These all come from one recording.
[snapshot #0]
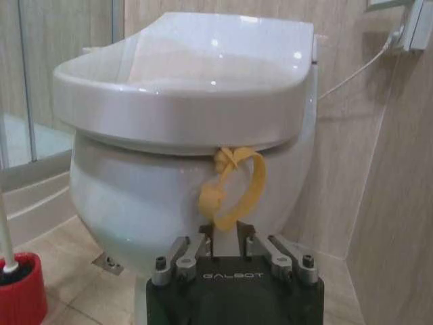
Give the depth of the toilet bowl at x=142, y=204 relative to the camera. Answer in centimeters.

I'd say 21.6 centimeters.

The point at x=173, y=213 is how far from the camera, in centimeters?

It's about 21.7 centimeters away.

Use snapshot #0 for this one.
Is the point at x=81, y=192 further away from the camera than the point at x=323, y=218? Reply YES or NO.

NO.

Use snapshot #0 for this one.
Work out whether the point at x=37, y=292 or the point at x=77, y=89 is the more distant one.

My answer is the point at x=37, y=292.

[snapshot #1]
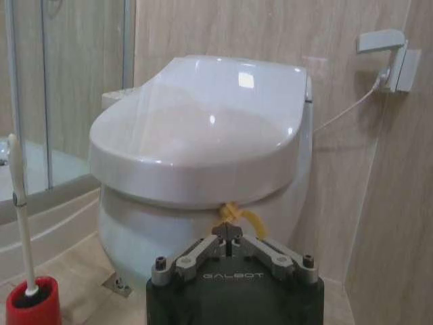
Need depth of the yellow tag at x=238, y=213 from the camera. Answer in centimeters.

Approximately 25.5 centimeters.

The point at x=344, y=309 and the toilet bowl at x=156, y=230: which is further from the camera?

The point at x=344, y=309 is deeper.

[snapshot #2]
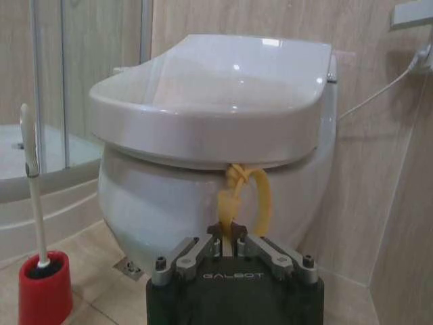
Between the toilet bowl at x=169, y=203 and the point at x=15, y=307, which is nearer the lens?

Looks like the toilet bowl at x=169, y=203.

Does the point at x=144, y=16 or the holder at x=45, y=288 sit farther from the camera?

That would be the point at x=144, y=16.

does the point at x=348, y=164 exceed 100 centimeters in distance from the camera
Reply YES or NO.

NO.

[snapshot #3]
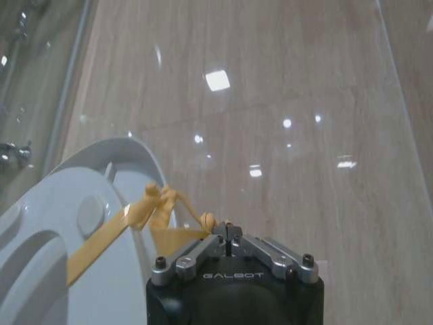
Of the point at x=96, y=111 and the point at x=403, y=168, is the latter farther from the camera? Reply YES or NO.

NO.

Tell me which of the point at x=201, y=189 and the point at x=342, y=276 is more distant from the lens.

Looks like the point at x=201, y=189.

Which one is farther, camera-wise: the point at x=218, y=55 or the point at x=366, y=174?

The point at x=218, y=55 is deeper.

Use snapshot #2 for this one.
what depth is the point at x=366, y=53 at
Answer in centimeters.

It's 70.3 centimeters away.

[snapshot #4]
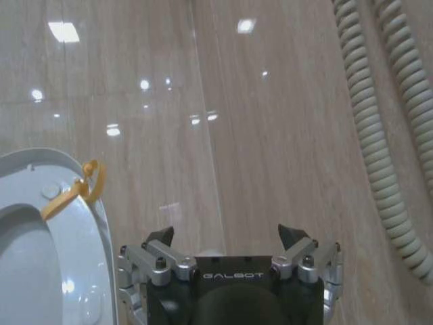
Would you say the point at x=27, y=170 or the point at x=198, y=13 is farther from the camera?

The point at x=198, y=13 is further away.

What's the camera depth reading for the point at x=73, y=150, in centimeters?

Maybe 73.3 centimeters.

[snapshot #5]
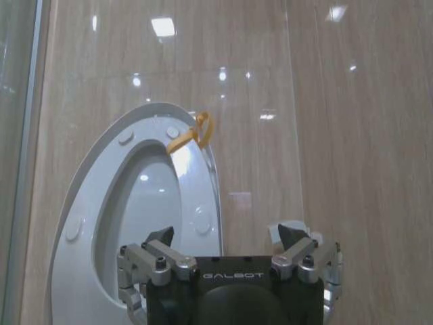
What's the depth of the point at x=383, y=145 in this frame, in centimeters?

40.4 centimeters, roughly.

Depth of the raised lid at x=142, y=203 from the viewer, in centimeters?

Depth: 57.2 centimeters.

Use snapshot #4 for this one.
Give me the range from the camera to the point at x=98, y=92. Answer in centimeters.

Close to 79.0 centimeters.

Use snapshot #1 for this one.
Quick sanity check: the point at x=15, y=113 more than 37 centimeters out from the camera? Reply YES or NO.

YES.

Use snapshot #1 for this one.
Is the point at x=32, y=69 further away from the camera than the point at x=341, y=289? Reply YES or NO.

NO.

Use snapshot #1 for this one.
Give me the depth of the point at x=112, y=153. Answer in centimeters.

Depth: 25.0 centimeters.

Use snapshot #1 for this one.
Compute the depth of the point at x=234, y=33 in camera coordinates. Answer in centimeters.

It's 88.2 centimeters away.

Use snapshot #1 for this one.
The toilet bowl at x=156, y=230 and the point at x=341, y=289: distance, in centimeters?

Somewhere around 80.8 centimeters.

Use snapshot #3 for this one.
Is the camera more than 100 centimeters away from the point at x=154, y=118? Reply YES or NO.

NO.

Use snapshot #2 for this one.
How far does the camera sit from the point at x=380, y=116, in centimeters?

Around 69.0 centimeters.

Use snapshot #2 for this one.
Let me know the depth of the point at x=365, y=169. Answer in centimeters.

Estimated at 72.4 centimeters.

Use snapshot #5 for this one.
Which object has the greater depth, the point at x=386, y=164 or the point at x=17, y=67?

the point at x=17, y=67

